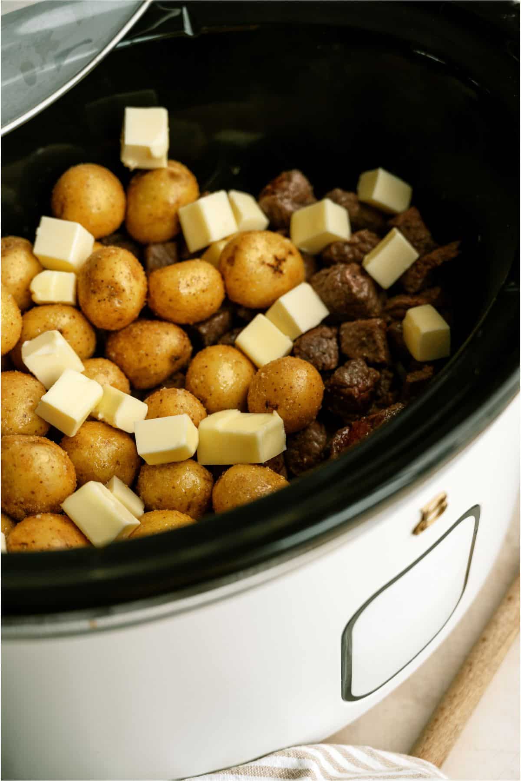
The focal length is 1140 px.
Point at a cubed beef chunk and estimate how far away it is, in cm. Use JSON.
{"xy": [347, 291], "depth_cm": 49.7}
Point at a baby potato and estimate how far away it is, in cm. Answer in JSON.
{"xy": [149, 351], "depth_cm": 48.3}
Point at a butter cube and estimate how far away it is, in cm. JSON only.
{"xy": [241, 437], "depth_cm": 44.0}
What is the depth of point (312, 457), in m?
0.465
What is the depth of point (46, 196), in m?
0.528
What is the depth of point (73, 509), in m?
0.418
